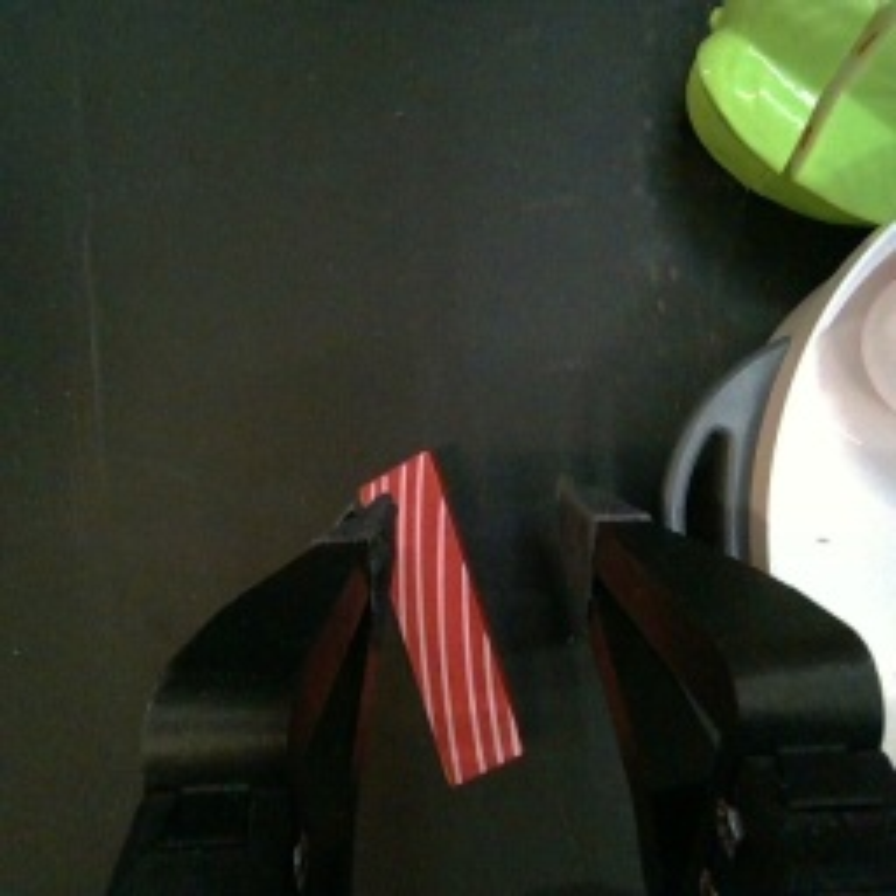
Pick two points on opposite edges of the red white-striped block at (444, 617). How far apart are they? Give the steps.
Physical span ≈ 2.6 cm
Edge pixels: (400, 631), (480, 606)
Span in pixels = √((480 − 400)² + (631 − 606)²) = 84 px
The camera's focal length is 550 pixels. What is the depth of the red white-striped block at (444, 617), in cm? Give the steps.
Distance = focal length × physical span ÷ span in pixels = 550 × 2.6 ÷ 84 = 17.0 cm
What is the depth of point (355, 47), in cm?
20.3
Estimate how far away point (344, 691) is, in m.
0.112
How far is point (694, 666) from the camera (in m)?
0.080
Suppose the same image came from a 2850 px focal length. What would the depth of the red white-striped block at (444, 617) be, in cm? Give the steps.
Distance = focal length × physical span ÷ span in pixels = 2850 × 2.6 ÷ 84 = 88.2 cm
